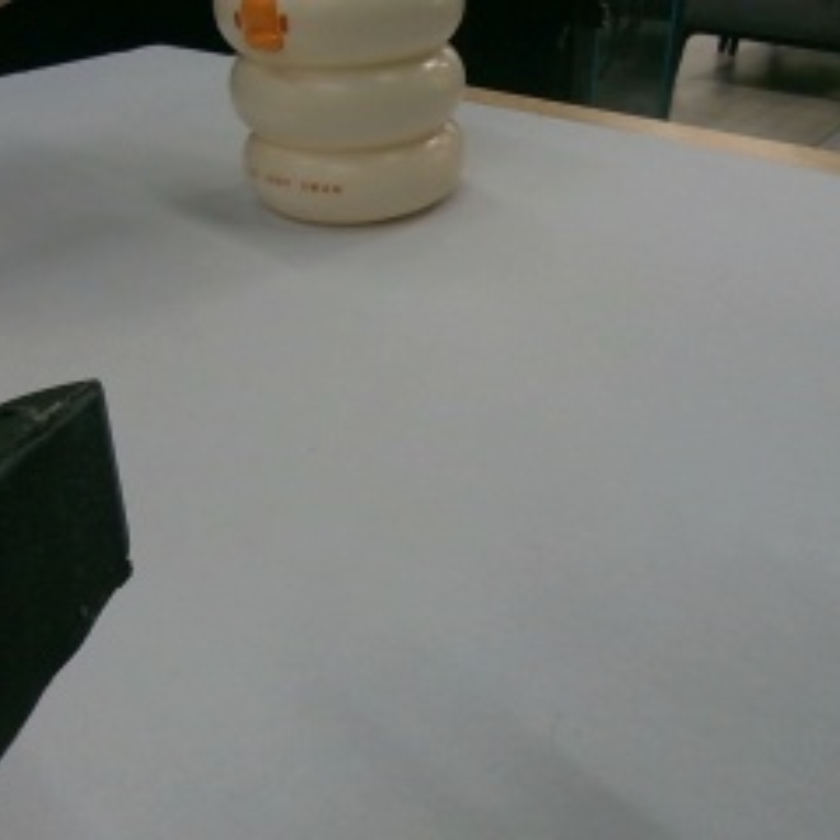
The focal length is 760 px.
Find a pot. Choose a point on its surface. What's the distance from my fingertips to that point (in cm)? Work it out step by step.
Where the fingertips would meet: at (503, 463), depth ≈ 11.2 cm
Pot: at (348, 110), depth ≈ 30.2 cm
Ahead = object depth - fingertip depth = 30.2 - 11.2 = 19.0 cm
Right of the fingertips ≈ -4.7 cm
Down from the fingertips ≈ -12.9 cm
Distance = sqrt(ahead^2 + right^2 + down^2) = sqrt(19.0^2 + (-4.7)^2 + (-12.9)^2) = 23.4 cm
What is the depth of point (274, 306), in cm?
27.9
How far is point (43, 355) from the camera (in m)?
0.256
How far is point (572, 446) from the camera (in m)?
0.209
